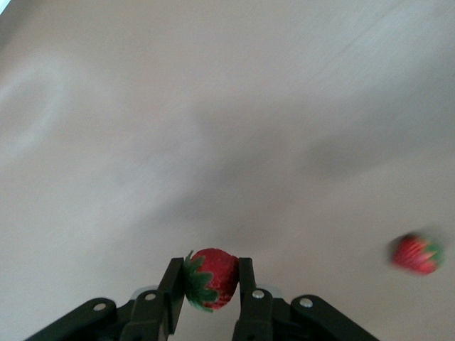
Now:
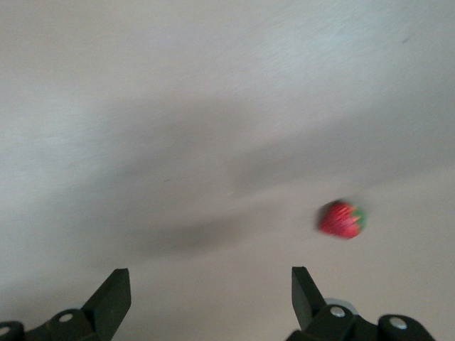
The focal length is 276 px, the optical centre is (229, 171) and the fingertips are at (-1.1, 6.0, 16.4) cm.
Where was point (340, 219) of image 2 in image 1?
[412, 256]
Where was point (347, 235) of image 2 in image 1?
[423, 271]
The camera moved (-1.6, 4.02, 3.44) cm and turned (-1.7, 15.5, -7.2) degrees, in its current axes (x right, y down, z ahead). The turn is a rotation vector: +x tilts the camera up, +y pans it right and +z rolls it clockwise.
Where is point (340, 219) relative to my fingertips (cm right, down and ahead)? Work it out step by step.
Match in image 1: (412, 256)
Lens distortion: small
Corrected for the turn = (412, 256) rotated by (1.7, -15.5, 7.2) degrees = (308, 253)
Shift in y = 253 − 219 = 34 px
Pixels from centre = 253 − 171 = 82 px
Depth = (focal length × move down − pixels from centre × move ahead) ÷ shift = (276 × 4.02 − 82 × 3.44) ÷ 34 = (1109.52 − 282.08) ÷ 34 = 827.44 ÷ 34 = 24.3 cm
Right of the camera = (x − centre x) × depth ÷ focal length = (340 − 229) × 24.3 ÷ 276 = 9.8 cm
Down from the camera = (y − centre y) × depth ÷ focal length = (219 − 171) × 24.3 ÷ 276 = 4.2 cm
From the fingertips = (right, down, depth) − fingertips = (9.8, 4.2, 24.3) − (-1.1, 6.0, 16.4) = (10.9, -1.8, 7.9) cm
If I closed now, would that point be between the fingertips? no
